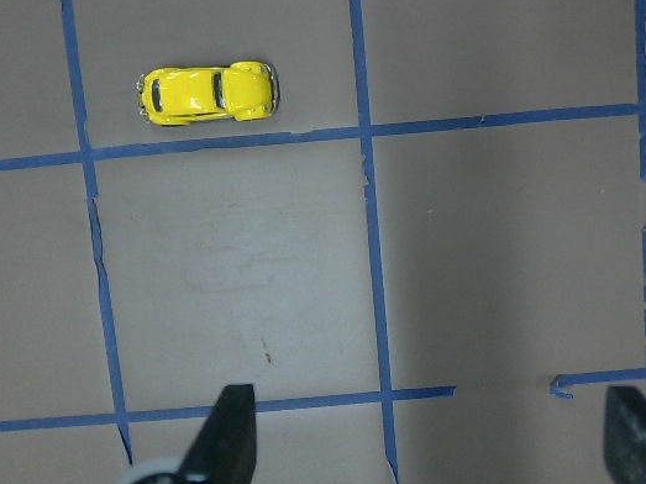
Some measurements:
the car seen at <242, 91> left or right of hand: left
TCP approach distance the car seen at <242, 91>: 312 mm
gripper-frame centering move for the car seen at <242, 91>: 126 mm left, 104 mm up
